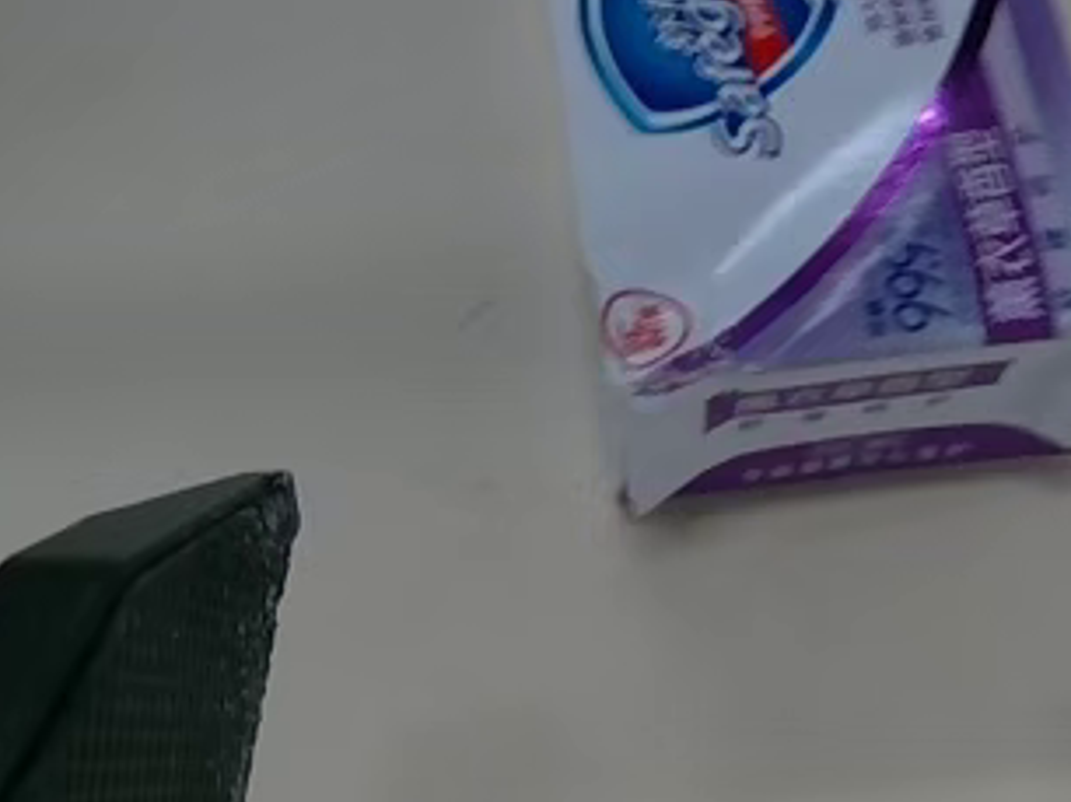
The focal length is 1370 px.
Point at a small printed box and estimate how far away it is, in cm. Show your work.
Location: (855, 257)
Edges: (565, 87), (1058, 26)
Size in pixels = √((1058 - 565)² + (87 - 26)²) = 497 px
Physical size ≈ 5.9 cm
Distance = focal length × physical size / size in pixels = 1370 × 5.9 / 497 = 16.3 cm
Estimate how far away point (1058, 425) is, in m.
0.160
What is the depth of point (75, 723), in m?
0.065
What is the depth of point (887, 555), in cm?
16.2
